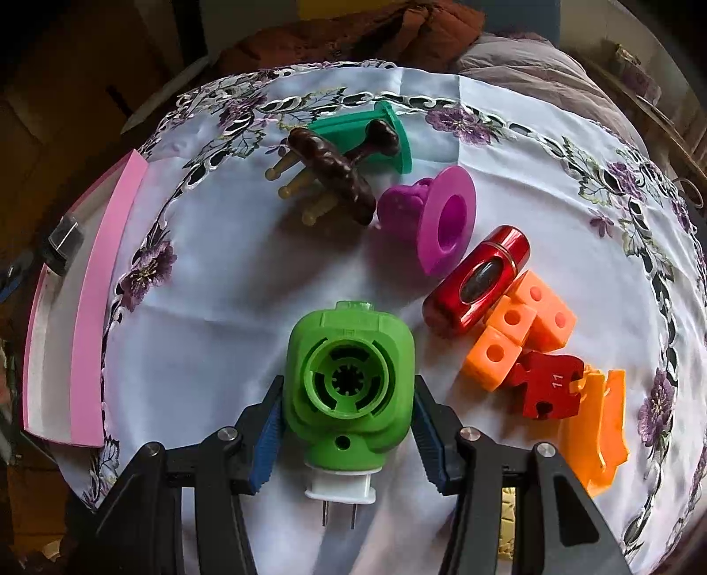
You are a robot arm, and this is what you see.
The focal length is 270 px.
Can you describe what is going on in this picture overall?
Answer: A black two-fingered gripper reaches over a table covered with a white cloth that has purple flowers on it, with a green device with a white plug between its fingers. Around it lie small colourful items, including a red cylinder, orange blocks, a magenta object and a dark brown object with light wooden pegs. A pink-edged tray or box sits at the left, and rumpled fabric is visible in the background.
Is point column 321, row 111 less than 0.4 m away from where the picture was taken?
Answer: yep
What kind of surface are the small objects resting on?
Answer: They are on a table covered with a white cloth with a purple floral border.
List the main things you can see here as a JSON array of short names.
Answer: ["green plug-in device", "red shiny cylinder", "joined orange blocks", "red piece marked 11", "orange plastic object", "magenta object with a round base", "teal green object", "dark brown object with wooden pegs", "pink-edged tray or box", "floral tablecloth", "black gripper"]
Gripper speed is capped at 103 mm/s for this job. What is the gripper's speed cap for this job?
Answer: 103 mm/s
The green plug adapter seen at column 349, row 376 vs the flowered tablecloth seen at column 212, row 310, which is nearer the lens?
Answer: the green plug adapter
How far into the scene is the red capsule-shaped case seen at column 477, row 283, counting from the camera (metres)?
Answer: 0.114 m
